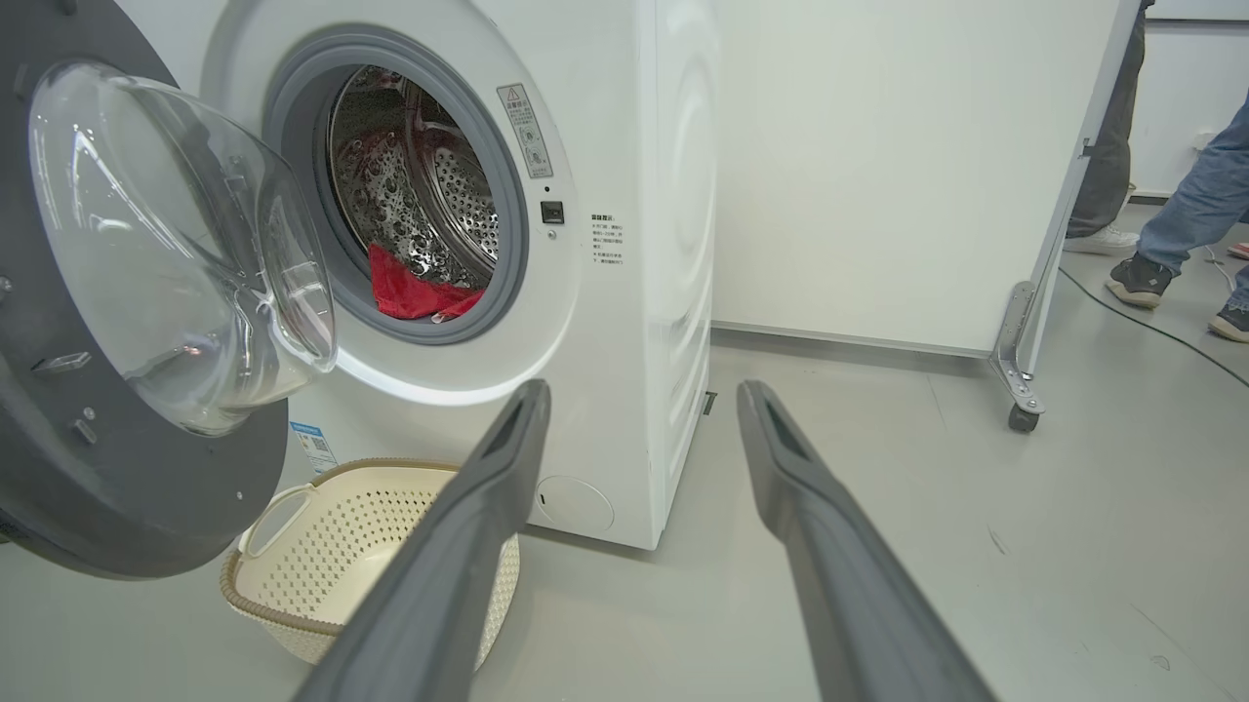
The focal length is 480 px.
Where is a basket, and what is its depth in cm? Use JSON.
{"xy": [294, 584], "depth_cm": 55.9}
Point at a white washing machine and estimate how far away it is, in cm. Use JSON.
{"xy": [624, 293], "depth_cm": 45.8}
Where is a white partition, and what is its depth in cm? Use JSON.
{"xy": [899, 166], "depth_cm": 83.2}
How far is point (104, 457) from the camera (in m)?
0.252
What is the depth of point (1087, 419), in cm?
88.5
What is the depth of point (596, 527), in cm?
65.2
